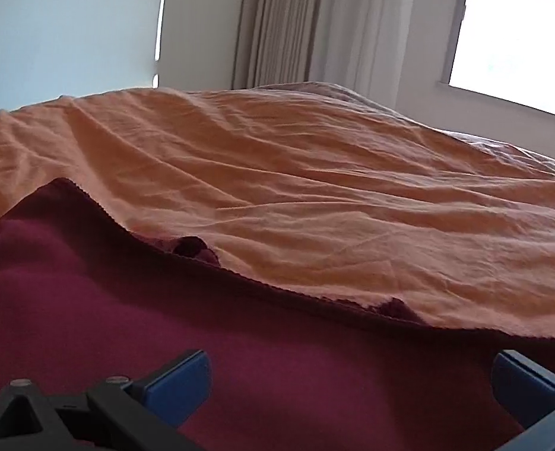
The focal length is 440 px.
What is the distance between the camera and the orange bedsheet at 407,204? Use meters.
~0.425 metres
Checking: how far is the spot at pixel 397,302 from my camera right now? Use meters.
~0.252 metres
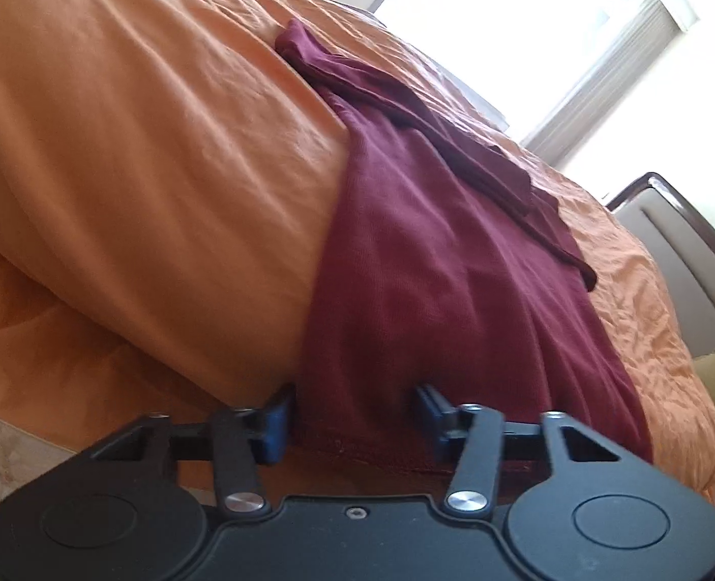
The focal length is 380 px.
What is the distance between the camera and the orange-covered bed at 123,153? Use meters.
~0.128 metres
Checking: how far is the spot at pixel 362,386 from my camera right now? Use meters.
~0.144 metres
